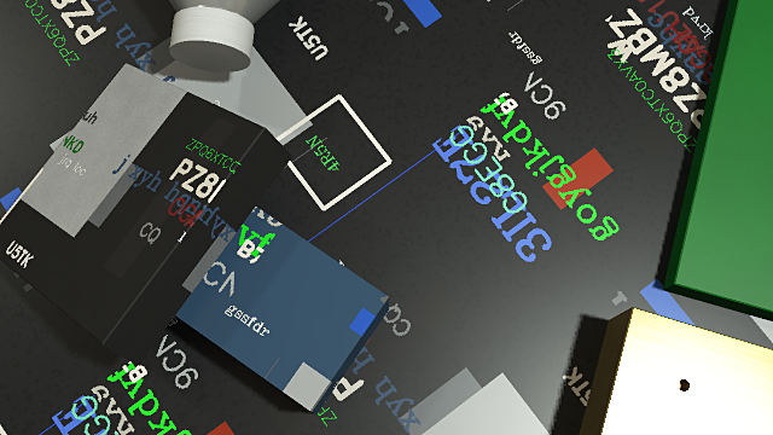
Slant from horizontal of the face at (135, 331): 58°
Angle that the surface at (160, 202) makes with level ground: 32°
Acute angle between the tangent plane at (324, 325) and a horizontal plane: 0°
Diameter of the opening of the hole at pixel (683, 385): 0.4cm
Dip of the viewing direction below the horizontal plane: 77°
